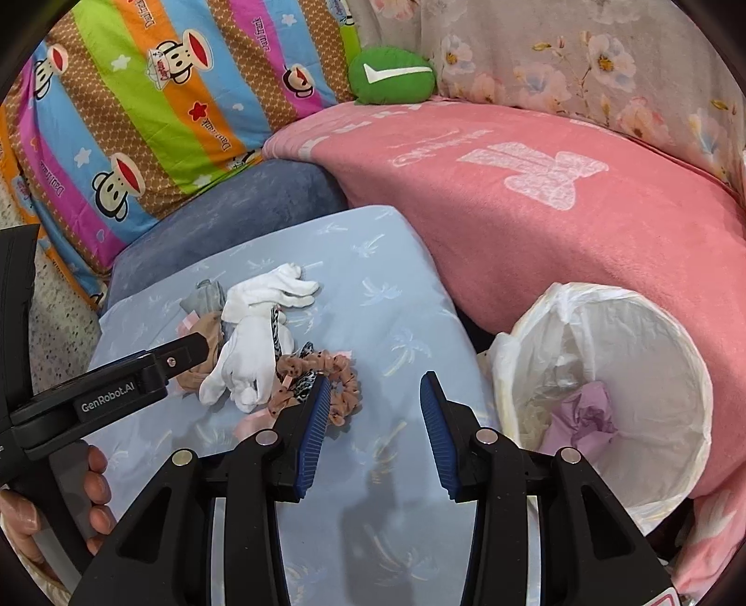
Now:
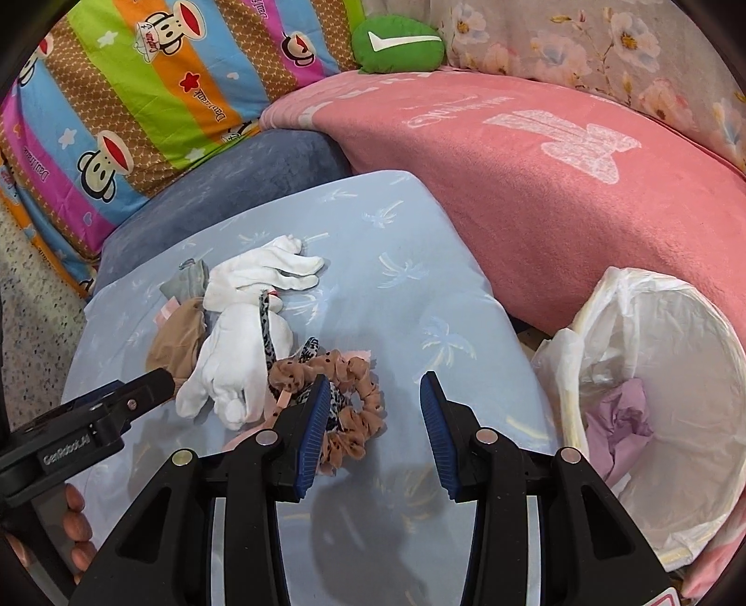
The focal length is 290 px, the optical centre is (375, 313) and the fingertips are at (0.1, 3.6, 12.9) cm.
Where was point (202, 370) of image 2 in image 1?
[222, 366]
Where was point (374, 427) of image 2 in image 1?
[352, 404]
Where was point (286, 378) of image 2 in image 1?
[289, 367]
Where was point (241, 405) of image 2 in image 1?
[253, 391]
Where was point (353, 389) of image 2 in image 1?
[338, 379]
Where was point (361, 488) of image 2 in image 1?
[341, 453]
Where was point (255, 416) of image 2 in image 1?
[264, 398]
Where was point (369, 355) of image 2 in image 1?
[350, 354]
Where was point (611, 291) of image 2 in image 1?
[550, 303]
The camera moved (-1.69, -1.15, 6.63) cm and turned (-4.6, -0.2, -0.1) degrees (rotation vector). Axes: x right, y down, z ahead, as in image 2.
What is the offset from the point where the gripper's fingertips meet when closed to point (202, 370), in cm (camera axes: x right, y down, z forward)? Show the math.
Match in image 1: (222, 366)
Lens distortion: significant, but it mostly cancels in the depth
With the camera's turn undone = (222, 366) rotated by (4.6, 0.2, 0.1) degrees = (225, 342)
Parallax in y = 342 - 370 = -28 px
Pixels from centre = 342 - 313 = 29 px
Depth = (focal length * move down - pixels from centre * move ahead) / parallax = (290 * (-1.15) - 29 * 6.63) / (-28) = (-333.5 - 192.27) / (-28) = -525.77 / (-28) = 18.8 cm
Right of the camera ~ -13.1 cm
Down from the camera ~ 4.3 cm
From the fingertips = (right, down, depth) - fingertips = (-13.1, 4.3, 18.8) - (0.1, 3.6, 12.9) = (-13.2, 0.7, 5.9) cm
Is that point where the fingertips would close? no
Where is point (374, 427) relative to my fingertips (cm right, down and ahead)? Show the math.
Match in image 1: (352, 404)
Lens distortion: small
With the camera's turn undone = (352, 404) rotated by (4.6, 0.2, 0.1) degrees = (353, 379)
Parallax in y = 379 - 427 = -48 px
Pixels from centre = 379 - 313 = 66 px
Depth = (focal length * move down - pixels from centre * move ahead) / parallax = (290 * (-1.15) - 66 * 6.63) / (-48) = (-333.5 - 437.58) / (-48) = -771.08 / (-48) = 16.1 cm
Right of the camera ~ 0.0 cm
Down from the camera ~ 6.7 cm
From the fingertips = (right, down, depth) - fingertips = (0.0, 6.7, 16.1) - (0.1, 3.6, 12.9) = (-0.1, 3.1, 3.2) cm
Is that point where the fingertips would close? no
